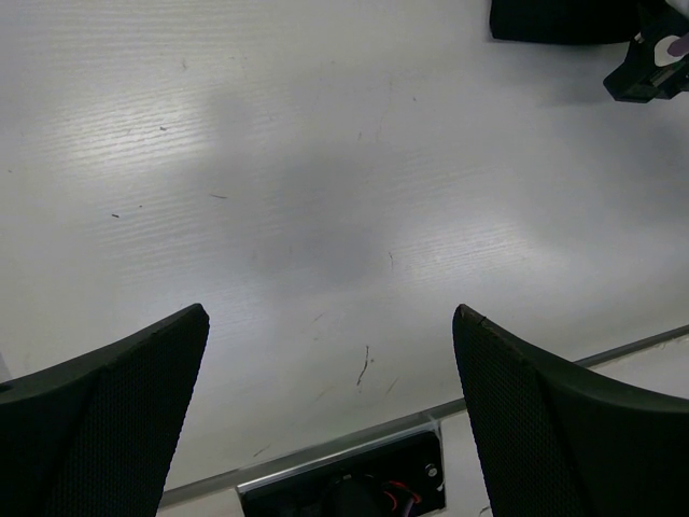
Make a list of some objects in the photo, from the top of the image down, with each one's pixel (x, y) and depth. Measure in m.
1. black fabric object: [551, 22], 0.326 m
2. black plastic device: [638, 80], 0.263 m

